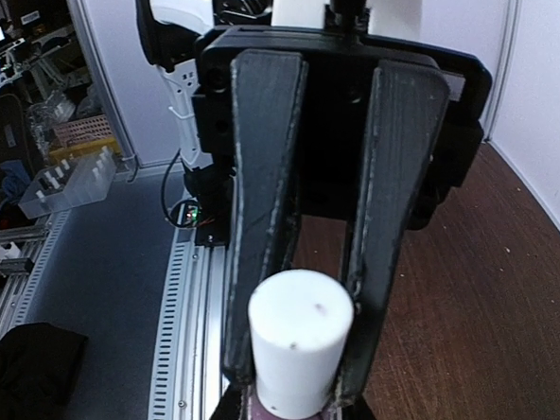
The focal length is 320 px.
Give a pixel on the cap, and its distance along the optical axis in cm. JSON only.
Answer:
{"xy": [300, 337], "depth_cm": 4.1}

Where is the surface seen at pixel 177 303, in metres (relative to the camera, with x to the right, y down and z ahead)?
(-0.176, 0.160, 0.517)

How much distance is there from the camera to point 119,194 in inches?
29.59

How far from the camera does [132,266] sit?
1.909 feet

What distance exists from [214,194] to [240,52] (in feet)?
1.802

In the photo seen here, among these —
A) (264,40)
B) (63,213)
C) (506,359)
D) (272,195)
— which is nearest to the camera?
(272,195)

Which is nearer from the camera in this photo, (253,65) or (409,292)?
(253,65)

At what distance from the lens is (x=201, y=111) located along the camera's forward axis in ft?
0.332

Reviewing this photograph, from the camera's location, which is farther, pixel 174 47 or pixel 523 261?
pixel 523 261

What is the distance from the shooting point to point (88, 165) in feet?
2.524

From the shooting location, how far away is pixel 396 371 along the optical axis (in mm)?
398

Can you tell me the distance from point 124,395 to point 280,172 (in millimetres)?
503

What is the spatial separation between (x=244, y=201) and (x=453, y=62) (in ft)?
0.259

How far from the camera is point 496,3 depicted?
552mm

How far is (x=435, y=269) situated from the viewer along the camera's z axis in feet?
1.683

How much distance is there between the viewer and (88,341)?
18.26 inches

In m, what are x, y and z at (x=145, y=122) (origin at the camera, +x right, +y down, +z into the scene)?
(-0.339, -0.219, 0.740)

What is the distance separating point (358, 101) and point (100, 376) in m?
0.548
